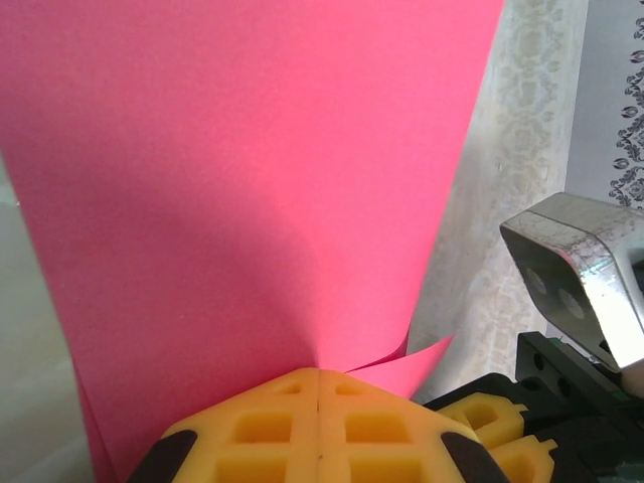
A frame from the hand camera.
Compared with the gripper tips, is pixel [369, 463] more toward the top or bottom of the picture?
bottom
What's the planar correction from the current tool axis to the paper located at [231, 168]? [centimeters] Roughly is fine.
left: 2 cm / up: 5 cm
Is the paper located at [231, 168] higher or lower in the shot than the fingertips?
higher
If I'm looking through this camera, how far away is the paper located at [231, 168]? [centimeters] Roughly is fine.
7 cm
